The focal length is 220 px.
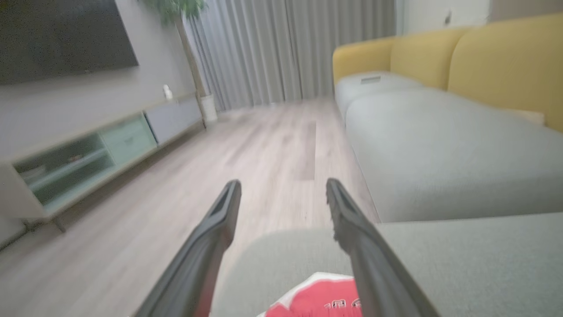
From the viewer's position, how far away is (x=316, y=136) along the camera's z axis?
1955mm

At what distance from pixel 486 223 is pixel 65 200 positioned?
6.437ft

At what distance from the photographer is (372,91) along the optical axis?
145.3 centimetres

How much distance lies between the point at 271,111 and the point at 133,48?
180.3cm

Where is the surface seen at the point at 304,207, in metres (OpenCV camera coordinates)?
(0.116, 0.200, 1.090)

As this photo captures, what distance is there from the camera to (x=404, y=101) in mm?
1068

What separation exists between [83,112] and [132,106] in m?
0.53

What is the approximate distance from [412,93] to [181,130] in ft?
7.29

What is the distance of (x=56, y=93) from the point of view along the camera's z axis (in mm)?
1534

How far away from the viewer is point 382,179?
2.350 ft

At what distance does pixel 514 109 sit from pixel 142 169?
2.56 m

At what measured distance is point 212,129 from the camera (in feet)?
9.57

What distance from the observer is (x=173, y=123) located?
228.9 cm

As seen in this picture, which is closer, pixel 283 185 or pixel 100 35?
pixel 283 185

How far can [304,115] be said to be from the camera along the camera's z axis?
268.8 cm

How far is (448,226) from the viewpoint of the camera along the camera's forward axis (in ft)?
1.23

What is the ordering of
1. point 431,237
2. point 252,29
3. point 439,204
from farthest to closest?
point 252,29 > point 439,204 > point 431,237

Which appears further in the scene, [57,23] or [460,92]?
[57,23]

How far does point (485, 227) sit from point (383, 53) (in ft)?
8.48

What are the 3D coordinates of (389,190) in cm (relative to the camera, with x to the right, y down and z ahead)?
(33.0, 7.1, 65.0)

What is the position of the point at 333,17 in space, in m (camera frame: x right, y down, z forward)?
(0.762, -2.183, 3.072)

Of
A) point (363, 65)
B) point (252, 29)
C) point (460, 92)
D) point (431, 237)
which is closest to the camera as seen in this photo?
point (431, 237)

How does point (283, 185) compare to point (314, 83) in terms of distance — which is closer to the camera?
point (283, 185)
